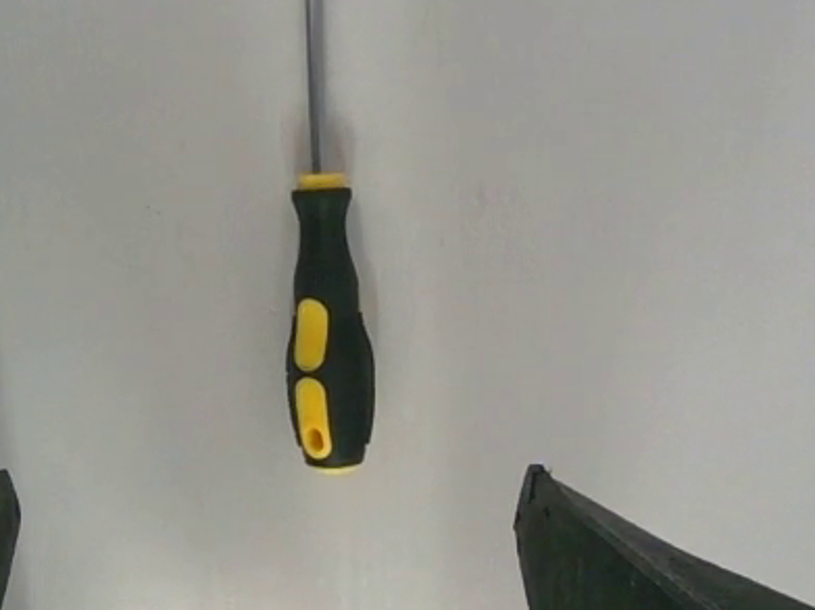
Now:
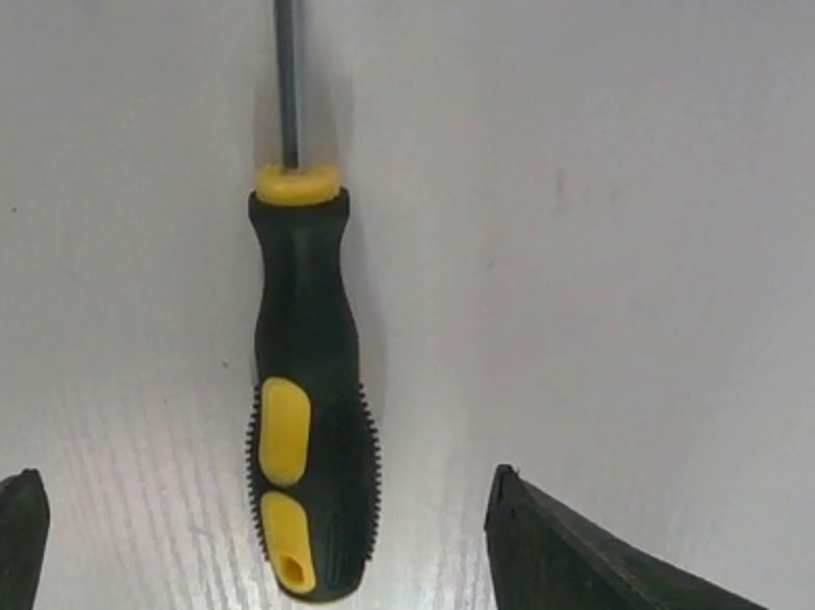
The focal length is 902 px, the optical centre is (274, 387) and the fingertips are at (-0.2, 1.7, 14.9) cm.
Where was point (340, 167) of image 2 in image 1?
[348, 180]
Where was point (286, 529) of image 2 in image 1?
[312, 406]
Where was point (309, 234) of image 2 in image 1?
[328, 206]
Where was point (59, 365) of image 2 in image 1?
[164, 317]
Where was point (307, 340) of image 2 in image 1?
[326, 273]
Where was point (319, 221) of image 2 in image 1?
[334, 197]
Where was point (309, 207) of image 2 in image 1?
[328, 189]
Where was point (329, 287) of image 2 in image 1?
[341, 242]
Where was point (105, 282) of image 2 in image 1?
[199, 253]
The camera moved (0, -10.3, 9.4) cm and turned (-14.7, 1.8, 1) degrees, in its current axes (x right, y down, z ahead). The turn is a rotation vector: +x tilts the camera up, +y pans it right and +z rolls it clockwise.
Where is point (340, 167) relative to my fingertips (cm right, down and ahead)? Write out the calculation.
Match in image 1: (348, 180)
Lens distortion: small
Without the rotation = (348, 180) rotated by (14.7, -1.8, -1) degrees = (319, -85)
Parallax in y = -85 - 167 = -252 px
Pixels from centre = -85 - 387 = -472 px
Depth = (focal length * move down - pixels from centre * move ahead) / parallax = (902 * (-10.3) - (-472) * 9.4) / (-252) = (-9290.6 - (-4436.8)) / (-252) = -4853.8 / (-252) = 19.3 cm
Right of the camera = (x - centre x) * depth / focal length = (340 - 274) * 19.3 / 902 = 1.4 cm
Down from the camera = (y - centre y) * depth / focal length = (167 - 387) * 19.3 / 902 = -4.7 cm
From the fingertips = (right, down, depth) - fingertips = (1.4, -4.7, 19.3) - (-0.2, 1.7, 14.9) = (1.6, -6.4, 4.4) cm
Would closing now pinch that exact spot? no
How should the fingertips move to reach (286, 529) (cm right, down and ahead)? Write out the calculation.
Match in image 1: (312, 406)
Lens distortion: small
Without the rotation = (312, 406) rotated by (14.7, -1.8, -1) degrees = (282, 170)
Parallax in y = 170 - 529 = -359 px
Pixels from centre = 170 - 387 = -217 px
Depth = (focal length * move down - pixels from centre * move ahead) / parallax = (902 * (-10.3) - (-217) * 9.4) / (-359) = (-9290.6 - (-2039.8)) / (-359) = -7250.8 / (-359) = 20.2 cm
Right of the camera = (x - centre x) * depth / focal length = (286 - 274) * 20.2 / 902 = 0.3 cm
Down from the camera = (y - centre y) * depth / focal length = (529 - 387) * 20.2 / 902 = 3.2 cm
From the fingertips = (right, down, depth) - fingertips = (0.3, 3.2, 20.2) - (-0.2, 1.7, 14.9) = (0.5, 1.5, 5.3) cm
Would closing now pinch that exact spot? no
